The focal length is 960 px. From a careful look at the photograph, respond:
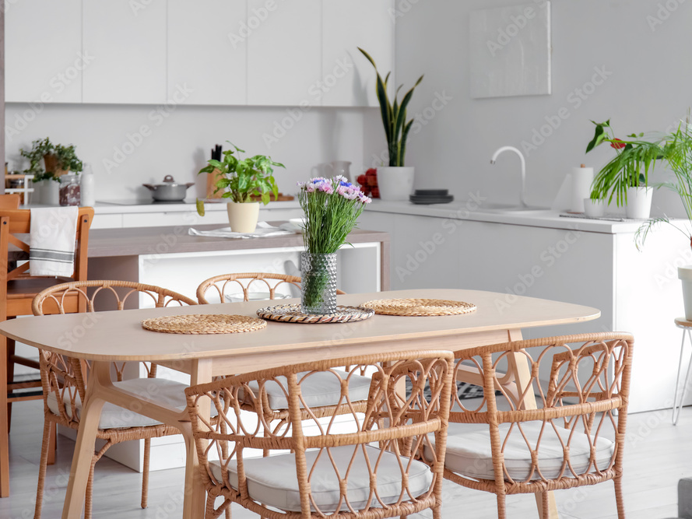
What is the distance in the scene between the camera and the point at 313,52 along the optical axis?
20.8 ft

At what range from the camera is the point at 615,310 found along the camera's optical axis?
14.3 feet

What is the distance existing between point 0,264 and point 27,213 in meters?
0.19

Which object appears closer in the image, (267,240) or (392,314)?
(392,314)

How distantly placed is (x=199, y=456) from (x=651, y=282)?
2.92m

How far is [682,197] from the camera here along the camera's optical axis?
436 centimetres

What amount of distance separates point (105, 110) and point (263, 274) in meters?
3.10

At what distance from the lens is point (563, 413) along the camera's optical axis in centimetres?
227

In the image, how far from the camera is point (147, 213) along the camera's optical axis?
5739 mm

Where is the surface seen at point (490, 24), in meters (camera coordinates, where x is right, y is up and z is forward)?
(0.87, 1.43, 5.82)

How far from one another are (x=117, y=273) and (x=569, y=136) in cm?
276

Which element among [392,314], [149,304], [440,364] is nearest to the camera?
[440,364]

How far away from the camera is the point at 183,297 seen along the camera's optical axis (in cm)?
312

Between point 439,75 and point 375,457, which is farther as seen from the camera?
point 439,75

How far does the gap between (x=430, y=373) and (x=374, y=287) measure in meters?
2.07

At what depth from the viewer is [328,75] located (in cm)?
642

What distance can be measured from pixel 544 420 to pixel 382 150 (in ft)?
15.5

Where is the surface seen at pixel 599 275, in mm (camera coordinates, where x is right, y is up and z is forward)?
(1163, -71, 4398)

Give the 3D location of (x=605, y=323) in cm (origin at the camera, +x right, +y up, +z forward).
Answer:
(120, -29, 443)

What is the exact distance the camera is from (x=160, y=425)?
8.90 ft

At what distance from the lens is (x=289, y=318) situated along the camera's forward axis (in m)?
2.55

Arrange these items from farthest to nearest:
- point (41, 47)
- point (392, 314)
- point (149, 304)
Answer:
point (41, 47)
point (149, 304)
point (392, 314)

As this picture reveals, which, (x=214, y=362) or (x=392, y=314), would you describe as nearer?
(x=214, y=362)
